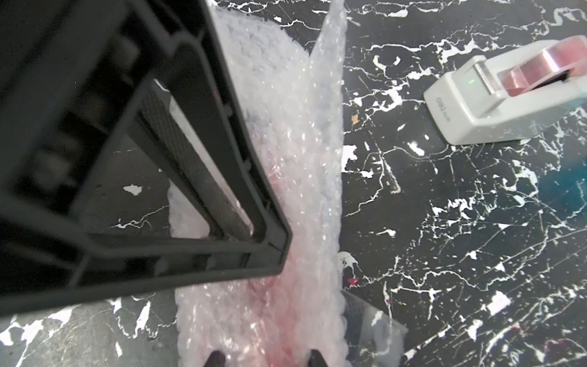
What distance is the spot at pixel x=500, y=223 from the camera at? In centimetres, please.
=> Approximately 22.7 cm.
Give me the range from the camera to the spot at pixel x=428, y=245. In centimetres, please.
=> Approximately 20.0 cm.
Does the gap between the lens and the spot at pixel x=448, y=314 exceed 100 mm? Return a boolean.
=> True
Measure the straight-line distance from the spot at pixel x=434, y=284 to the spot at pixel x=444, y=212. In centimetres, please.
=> Approximately 5.1 cm.
